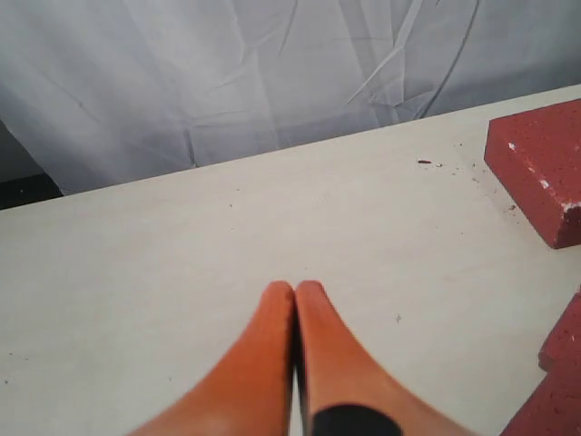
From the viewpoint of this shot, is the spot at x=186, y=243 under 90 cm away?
yep
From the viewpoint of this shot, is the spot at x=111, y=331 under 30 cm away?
nope
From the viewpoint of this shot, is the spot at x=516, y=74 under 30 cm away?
nope
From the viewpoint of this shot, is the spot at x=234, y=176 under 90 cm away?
yep
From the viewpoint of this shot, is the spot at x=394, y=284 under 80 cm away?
yep
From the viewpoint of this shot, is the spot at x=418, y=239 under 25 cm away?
nope
